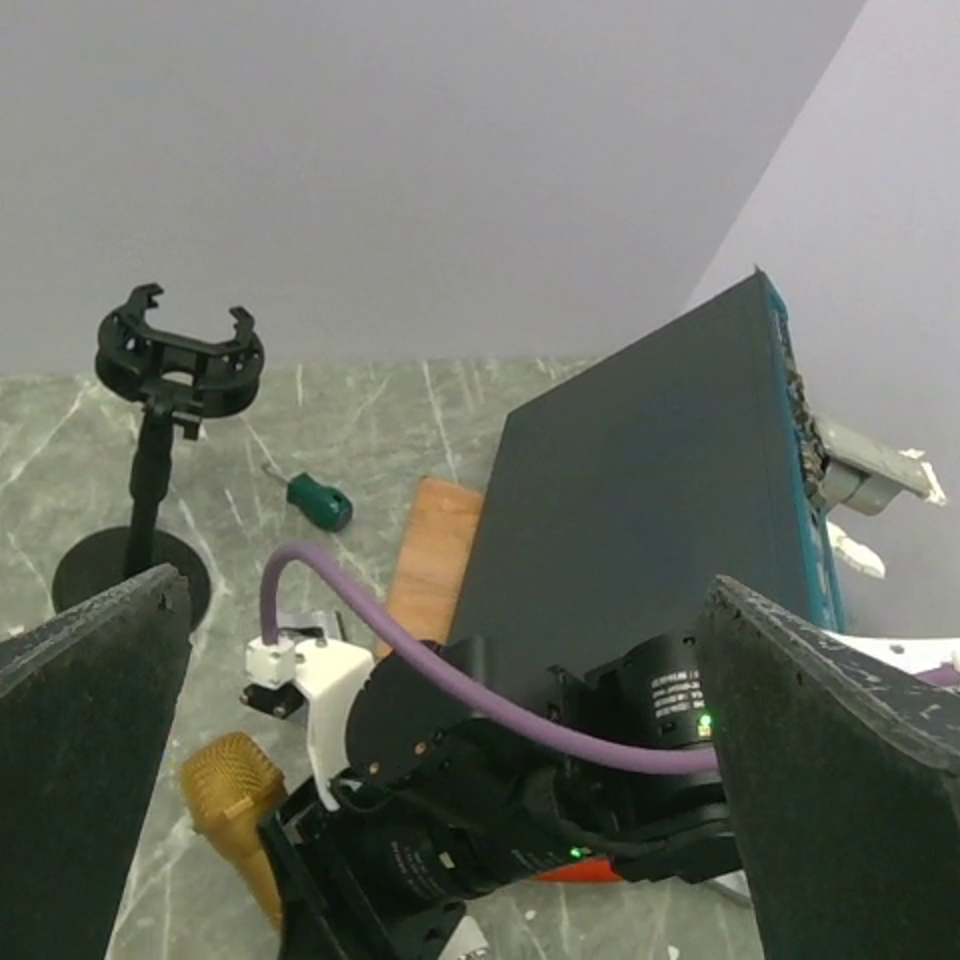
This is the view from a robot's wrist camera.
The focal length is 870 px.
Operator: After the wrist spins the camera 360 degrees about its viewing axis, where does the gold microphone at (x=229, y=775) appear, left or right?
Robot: left
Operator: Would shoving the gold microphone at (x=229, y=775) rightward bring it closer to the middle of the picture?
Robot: yes
